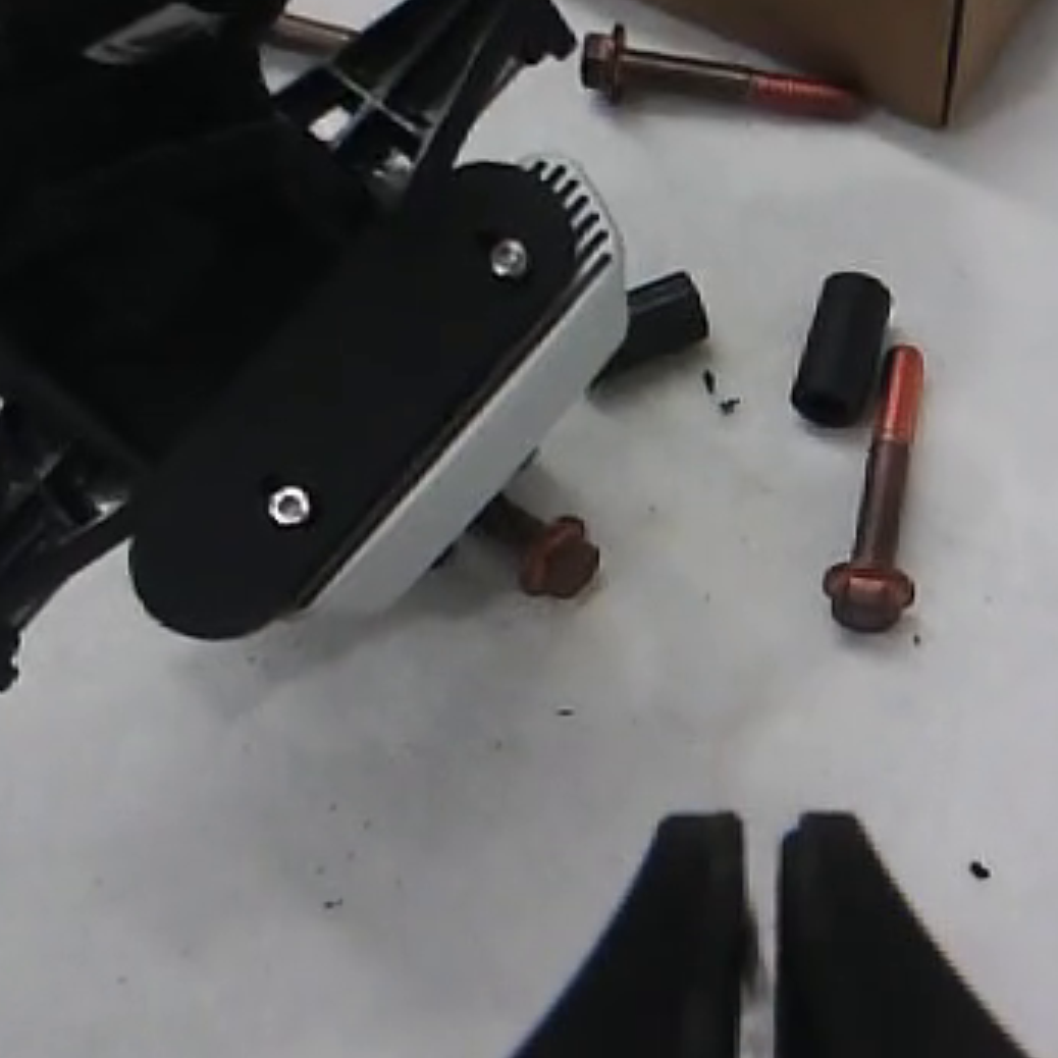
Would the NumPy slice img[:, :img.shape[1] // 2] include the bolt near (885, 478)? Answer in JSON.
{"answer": "no"}
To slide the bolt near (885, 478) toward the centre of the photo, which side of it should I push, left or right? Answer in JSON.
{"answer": "right"}
